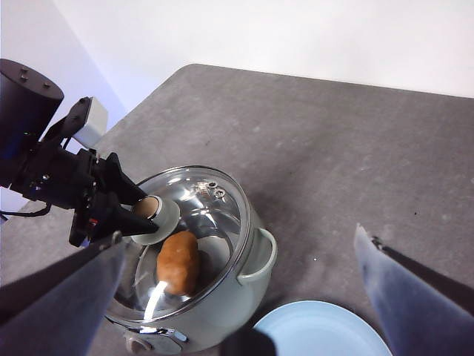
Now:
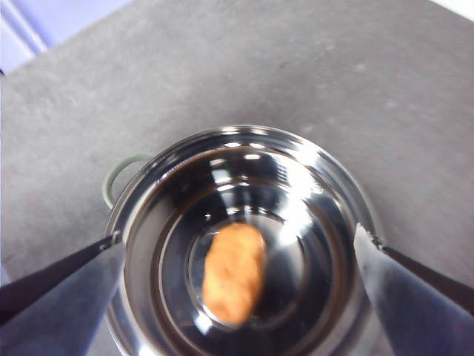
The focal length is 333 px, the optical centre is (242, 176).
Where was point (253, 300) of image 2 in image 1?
[188, 271]
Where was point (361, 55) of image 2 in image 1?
[256, 122]
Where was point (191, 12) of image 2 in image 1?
[142, 131]
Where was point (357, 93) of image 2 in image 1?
[257, 144]
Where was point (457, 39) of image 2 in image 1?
[315, 92]
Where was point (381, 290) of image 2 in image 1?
on the gripper
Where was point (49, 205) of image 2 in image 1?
hidden
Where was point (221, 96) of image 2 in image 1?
hidden
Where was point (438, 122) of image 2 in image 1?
[311, 144]
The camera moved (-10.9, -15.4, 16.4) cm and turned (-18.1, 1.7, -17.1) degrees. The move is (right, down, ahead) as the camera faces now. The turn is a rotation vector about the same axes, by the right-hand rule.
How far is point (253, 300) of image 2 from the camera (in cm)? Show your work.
Same point in image 1: (188, 271)
Lens distortion: small
Without the rotation = (188, 271) rotated by (18.1, -1.7, 17.1) degrees = (170, 144)
Disparity in y = 144 − 300 = -156 px
Pixels from centre = 144 − 176 = -32 px
Depth = (focal length × move down − pixels from centre × move ahead) / disparity = (333 × (-15.4) − (-32) × 16.4) / (-156) = (-5128.2 − (-524.8)) / (-156) = -4603.4 / (-156) = 29.5 cm
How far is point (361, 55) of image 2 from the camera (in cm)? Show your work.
Same point in image 1: (256, 122)
Lens distortion: small
Without the rotation = (256, 122) rotated by (18.1, -1.7, 17.1) degrees = (281, 12)
Disparity in x = 281 − 361 = -80 px
Pixels from centre = 281 − 242 = 39 px
Depth = (focal length × move right − pixels from centre × move ahead) / disparity = (333 × (-10.9) − 39 × 16.4) / (-80) = (-3629.7 − 639.6) / (-80) = -4269.3 / (-80) = 53.4 cm
